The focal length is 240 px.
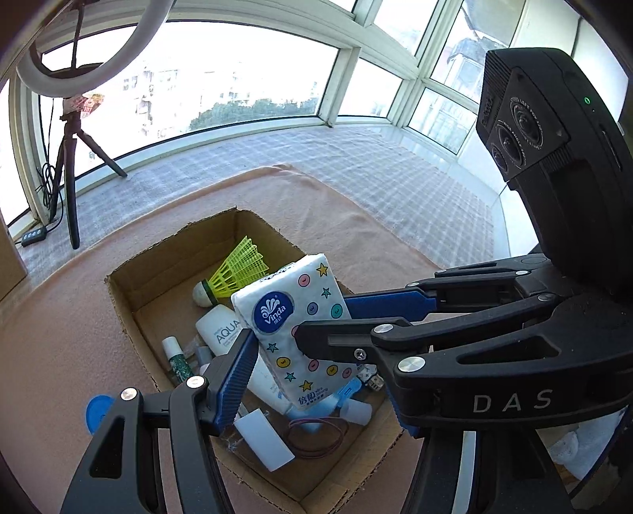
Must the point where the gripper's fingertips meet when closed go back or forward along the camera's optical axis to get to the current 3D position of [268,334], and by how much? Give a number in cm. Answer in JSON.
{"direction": "back", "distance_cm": 2.2}

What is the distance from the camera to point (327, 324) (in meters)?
0.103

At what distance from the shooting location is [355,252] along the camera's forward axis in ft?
1.167

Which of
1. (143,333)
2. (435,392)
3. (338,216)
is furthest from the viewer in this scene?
(338,216)

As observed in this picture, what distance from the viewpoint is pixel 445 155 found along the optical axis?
1.161m

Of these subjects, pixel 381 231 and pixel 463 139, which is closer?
pixel 381 231

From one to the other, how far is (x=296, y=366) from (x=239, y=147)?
539mm

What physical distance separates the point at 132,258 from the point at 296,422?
197 mm

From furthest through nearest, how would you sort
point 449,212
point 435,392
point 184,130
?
point 449,212, point 184,130, point 435,392

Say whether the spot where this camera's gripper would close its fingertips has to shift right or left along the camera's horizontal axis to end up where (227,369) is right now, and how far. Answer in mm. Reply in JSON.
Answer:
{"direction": "left", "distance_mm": 33}

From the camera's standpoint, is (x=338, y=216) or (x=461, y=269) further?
(x=338, y=216)

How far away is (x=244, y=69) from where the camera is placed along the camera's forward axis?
1.426 ft

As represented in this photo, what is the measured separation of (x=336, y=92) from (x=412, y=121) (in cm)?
82.4

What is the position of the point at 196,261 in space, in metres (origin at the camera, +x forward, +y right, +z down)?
(0.245, -0.134, -0.009)

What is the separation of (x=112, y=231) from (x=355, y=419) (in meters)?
0.389

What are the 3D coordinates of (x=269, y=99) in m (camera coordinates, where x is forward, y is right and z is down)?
(0.568, -0.141, -0.492)

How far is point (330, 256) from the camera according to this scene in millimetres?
336

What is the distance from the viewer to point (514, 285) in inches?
3.50

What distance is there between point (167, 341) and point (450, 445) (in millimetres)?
216

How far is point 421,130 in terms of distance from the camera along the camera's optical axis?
1236 mm

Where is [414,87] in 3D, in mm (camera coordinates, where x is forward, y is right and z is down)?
(1040, 560, -1062)

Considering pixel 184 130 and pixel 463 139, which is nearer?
pixel 184 130

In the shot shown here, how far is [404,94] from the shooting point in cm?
108.3

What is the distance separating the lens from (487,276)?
0.103 metres

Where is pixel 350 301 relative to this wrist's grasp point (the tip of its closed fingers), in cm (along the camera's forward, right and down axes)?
(0.5, 1.8, -1.7)

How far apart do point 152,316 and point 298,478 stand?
20.9 cm

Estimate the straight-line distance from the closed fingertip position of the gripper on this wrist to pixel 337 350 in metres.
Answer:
0.040
